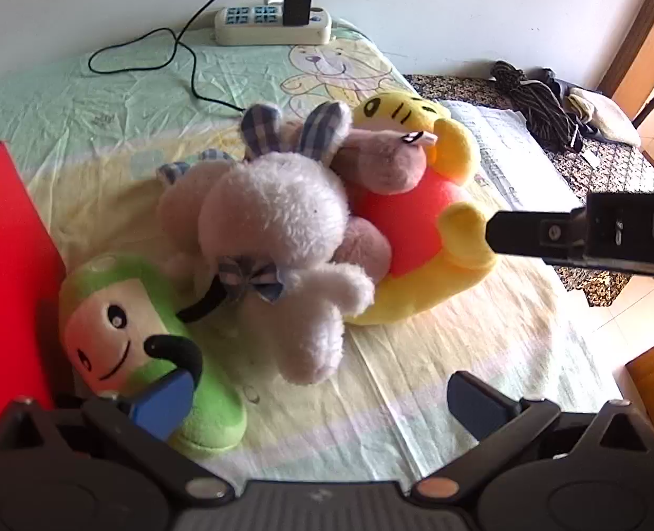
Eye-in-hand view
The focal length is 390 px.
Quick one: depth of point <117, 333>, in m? 0.175
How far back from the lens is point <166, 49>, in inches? 18.5
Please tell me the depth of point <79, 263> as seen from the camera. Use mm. 268
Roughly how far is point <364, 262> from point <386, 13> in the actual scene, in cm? 61.6
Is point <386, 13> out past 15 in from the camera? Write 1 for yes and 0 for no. 1
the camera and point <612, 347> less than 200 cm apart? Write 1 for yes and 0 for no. 1
